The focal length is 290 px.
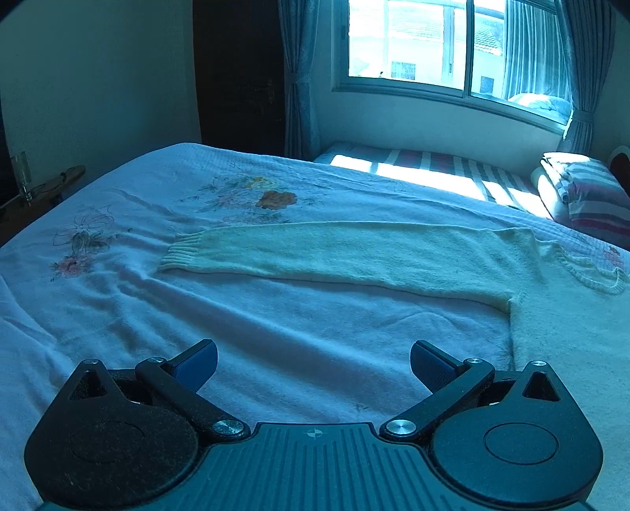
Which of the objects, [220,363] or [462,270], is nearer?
[220,363]

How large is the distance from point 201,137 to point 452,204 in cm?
241.5

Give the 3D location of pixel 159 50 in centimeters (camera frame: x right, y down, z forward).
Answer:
(-119.8, -170.6, 153.5)

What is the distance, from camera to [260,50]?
1.621m

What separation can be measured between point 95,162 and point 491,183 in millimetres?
2464

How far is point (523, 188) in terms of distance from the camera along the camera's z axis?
1.330 m

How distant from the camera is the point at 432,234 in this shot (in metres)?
0.348

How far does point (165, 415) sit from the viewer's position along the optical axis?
6.0 centimetres

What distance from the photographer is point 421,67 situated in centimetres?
149.2

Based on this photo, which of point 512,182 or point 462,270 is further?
point 512,182

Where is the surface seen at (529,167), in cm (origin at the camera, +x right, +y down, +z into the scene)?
(139.1, -68.0, 145.1)

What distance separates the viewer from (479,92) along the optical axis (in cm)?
143.0

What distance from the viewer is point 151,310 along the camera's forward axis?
0.253 metres

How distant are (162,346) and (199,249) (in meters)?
0.136

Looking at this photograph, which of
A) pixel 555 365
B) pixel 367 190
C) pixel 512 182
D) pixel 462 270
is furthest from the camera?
pixel 512 182

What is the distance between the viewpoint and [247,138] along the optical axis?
2.068m

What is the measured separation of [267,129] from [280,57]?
0.554 m

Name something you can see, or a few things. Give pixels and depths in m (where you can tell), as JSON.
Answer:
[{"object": "cream knit sweater", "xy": [394, 256], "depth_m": 0.315}, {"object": "window", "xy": [433, 43]}, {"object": "flowered white bedspread", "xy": [276, 346], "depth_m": 0.224}, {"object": "striped sheet", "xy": [433, 167], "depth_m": 1.473}, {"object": "dark doorway", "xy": [240, 71], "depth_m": 1.763}, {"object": "side table", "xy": [47, 189]}]
